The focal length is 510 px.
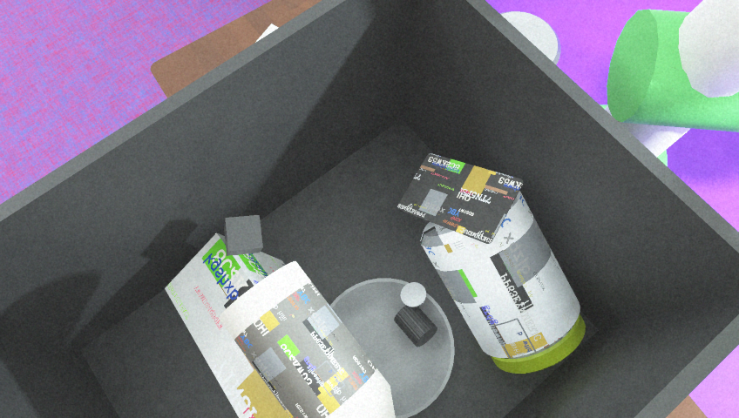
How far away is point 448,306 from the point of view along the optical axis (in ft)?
1.56

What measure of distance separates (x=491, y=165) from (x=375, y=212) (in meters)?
0.13

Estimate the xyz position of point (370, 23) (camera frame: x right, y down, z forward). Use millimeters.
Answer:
(1, -133, 366)

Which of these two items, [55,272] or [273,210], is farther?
[273,210]

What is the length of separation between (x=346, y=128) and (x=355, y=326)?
0.596ft

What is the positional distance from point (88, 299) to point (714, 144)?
612 millimetres

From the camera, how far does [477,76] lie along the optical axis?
37.0 cm

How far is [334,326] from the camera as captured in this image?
0.921ft

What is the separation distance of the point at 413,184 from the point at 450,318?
0.14m

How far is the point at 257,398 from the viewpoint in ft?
1.10

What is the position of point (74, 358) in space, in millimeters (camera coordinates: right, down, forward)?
(-258, 131, 448)

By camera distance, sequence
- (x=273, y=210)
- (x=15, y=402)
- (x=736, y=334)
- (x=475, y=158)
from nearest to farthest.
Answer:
(x=736, y=334)
(x=15, y=402)
(x=475, y=158)
(x=273, y=210)

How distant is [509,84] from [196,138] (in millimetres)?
211

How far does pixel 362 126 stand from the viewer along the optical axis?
1.624 ft

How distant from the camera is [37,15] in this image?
5.448 feet

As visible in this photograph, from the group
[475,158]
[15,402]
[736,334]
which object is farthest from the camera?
[475,158]

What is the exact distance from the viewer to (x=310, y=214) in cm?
50.9

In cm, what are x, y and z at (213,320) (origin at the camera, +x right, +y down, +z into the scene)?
(-11.3, 8.1, 37.1)

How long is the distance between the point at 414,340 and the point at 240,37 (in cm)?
38.9

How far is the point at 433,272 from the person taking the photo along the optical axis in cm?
48.8

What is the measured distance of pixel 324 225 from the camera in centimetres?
50.5

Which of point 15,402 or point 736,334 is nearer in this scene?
point 736,334
